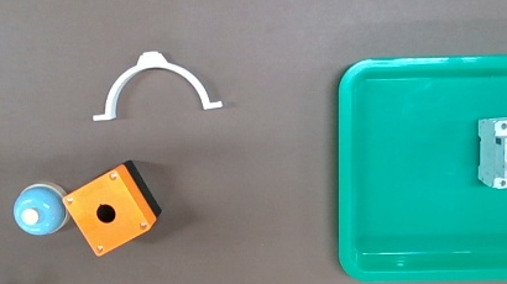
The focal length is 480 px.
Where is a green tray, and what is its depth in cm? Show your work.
Location: (412, 210)
Opposite edges: (489, 56), (489, 279)
Apparent span = 279 - 56 = 223 px
True span ~ 26.4 cm
Depth = focal length * true span / apparent span = 480 * 26.4 / 223 = 56.8 cm
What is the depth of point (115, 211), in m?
0.528
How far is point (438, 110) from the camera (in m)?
0.565
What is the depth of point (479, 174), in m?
0.569
